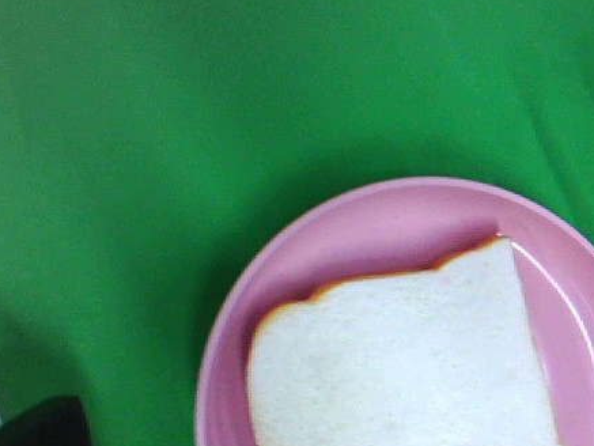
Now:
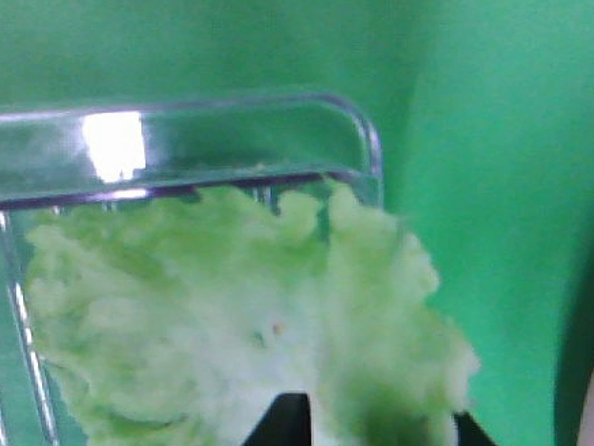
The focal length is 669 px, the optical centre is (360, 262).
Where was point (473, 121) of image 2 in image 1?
[95, 330]
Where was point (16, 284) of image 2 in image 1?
out of view
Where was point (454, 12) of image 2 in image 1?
[61, 282]
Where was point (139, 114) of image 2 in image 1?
out of view
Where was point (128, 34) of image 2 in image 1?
out of view
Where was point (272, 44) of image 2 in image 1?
out of view
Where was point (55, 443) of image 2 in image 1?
out of view
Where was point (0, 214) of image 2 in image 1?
out of view
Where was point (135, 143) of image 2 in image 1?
out of view
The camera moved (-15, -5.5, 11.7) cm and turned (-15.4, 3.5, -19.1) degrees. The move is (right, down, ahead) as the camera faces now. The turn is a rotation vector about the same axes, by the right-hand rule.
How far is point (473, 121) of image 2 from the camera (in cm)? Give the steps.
Match in image 1: (95, 330)
Lens distortion: small
Without the rotation = (95, 330) rotated by (15.4, -3.5, 19.1) degrees = (62, 48)
Disparity in x = 62 − 473 = -411 px
Pixels from centre = 62 − 360 = -298 px
Depth = (focal length × move right − pixels from centre × move ahead) / disparity = (669 × (-15) − (-298) × 11.7) / (-411) = (-10035 − (-3486.6)) / (-411) = -6548.4 / (-411) = 15.9 cm
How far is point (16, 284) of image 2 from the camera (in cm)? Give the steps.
Match in image 1: out of view, so can't triangulate
Depth ≈ 15.0 cm
